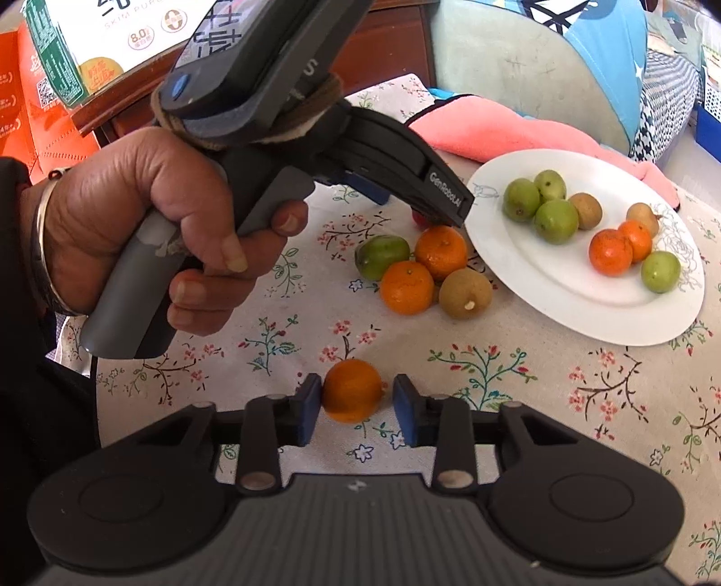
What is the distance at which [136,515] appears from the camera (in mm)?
40

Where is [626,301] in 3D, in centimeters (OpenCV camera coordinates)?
(16.8, -0.1, 15.9)

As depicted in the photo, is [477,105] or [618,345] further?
[477,105]

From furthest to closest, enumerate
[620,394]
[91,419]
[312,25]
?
[91,419]
[620,394]
[312,25]

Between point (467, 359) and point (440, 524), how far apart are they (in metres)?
0.133

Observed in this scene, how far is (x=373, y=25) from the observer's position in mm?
321

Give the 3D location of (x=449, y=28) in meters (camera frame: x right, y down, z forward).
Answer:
(0.137, -0.400, 0.351)

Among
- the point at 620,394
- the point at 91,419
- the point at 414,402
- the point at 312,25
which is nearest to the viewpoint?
the point at 312,25

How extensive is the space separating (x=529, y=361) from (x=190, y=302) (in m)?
0.163

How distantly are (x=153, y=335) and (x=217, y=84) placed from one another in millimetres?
102

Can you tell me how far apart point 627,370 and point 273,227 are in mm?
201

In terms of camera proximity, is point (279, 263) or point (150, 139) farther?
point (279, 263)

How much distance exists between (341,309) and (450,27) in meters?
0.452

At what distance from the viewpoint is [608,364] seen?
0.144 meters

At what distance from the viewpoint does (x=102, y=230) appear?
0.304 feet

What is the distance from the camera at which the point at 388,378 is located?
174 millimetres

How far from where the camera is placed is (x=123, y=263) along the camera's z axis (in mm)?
106

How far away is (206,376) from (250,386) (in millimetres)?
36

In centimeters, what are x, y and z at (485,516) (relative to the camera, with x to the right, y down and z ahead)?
(2.2, 3.6, 4.6)

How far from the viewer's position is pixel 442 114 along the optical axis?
292mm

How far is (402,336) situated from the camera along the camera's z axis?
18.7 centimetres

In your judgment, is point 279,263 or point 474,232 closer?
point 474,232

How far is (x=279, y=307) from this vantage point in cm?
21.9
